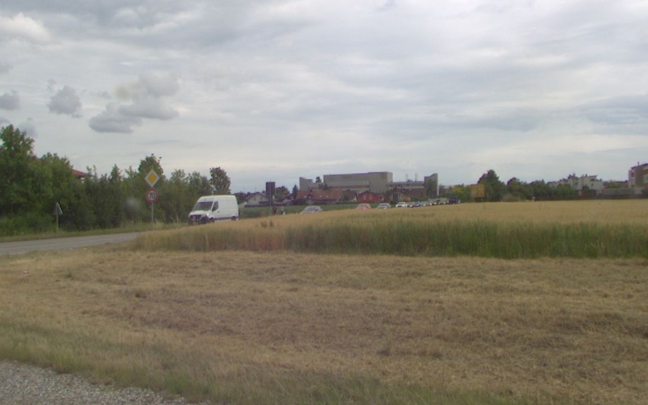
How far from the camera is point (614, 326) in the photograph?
7934mm

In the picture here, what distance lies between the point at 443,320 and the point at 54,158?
48243 millimetres

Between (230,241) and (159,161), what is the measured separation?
43.3m

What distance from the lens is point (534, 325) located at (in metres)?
8.00

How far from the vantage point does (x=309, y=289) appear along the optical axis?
11.4 meters

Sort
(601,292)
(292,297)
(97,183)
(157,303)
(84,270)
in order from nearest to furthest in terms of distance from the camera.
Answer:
(157,303) → (292,297) → (601,292) → (84,270) → (97,183)

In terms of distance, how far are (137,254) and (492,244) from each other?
10.8m

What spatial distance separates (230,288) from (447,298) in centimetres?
411

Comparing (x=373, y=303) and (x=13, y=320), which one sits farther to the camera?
(x=373, y=303)

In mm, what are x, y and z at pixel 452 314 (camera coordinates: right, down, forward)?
(1832, 1562, 8714)

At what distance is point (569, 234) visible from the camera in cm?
1730

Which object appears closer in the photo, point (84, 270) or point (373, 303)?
point (373, 303)

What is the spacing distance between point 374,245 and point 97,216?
37526 mm

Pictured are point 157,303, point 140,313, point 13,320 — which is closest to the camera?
point 13,320

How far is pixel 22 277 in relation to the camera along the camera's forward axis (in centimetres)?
1244

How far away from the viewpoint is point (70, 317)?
8015 millimetres

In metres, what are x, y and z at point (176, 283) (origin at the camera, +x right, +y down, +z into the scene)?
(-3.09, 1.63, 12.00)

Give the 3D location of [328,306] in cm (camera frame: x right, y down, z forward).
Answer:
(5, 163, 960)

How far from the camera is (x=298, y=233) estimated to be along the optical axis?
1959 centimetres

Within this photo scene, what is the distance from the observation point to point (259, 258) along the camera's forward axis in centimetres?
1670

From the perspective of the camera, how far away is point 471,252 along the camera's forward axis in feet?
58.2

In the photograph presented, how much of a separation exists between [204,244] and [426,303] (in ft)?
37.8

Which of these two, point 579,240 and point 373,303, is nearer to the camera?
point 373,303
